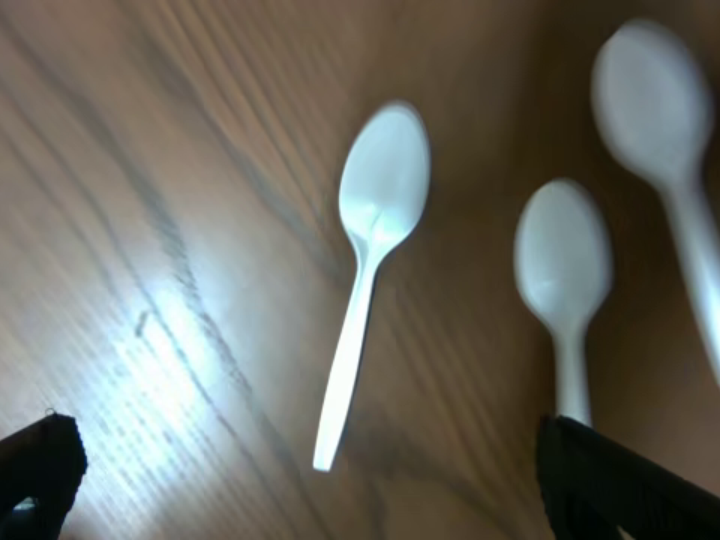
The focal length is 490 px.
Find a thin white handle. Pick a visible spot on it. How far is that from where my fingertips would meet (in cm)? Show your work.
Where the fingertips would meet: at (299, 443), depth ≈ 9.5 cm
Thin white handle: at (341, 383), depth ≈ 22.8 cm
Forward = object depth - fingertip depth = 22.8 - 9.5 = 13.3 cm
Right of the fingertips ≈ 1.8 cm
Down from the fingertips ≈ 1.9 cm
Total distance = √(forward² + right² + down²) = √(13.3² + 1.8² + 1.9²) = 13.6 cm
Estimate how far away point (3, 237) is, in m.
0.226
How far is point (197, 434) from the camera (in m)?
0.236
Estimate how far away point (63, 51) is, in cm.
21.3
